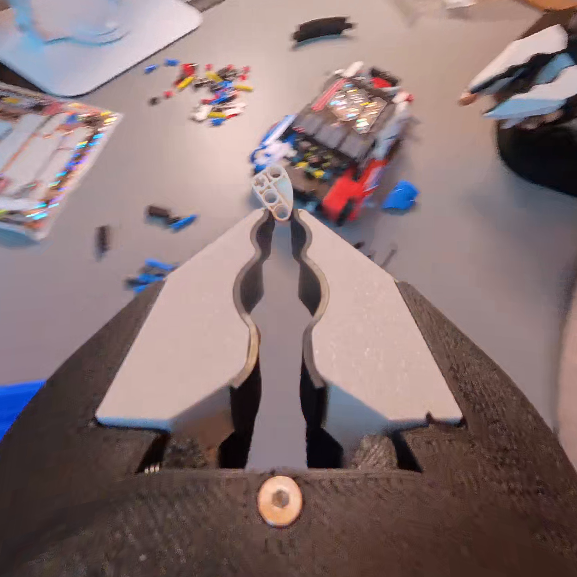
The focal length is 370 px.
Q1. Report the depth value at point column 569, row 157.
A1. Around 442 mm.

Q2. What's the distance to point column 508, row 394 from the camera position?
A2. Around 72 mm.

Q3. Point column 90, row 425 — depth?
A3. Around 65 mm.

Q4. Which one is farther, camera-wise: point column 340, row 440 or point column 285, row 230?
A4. Point column 285, row 230.

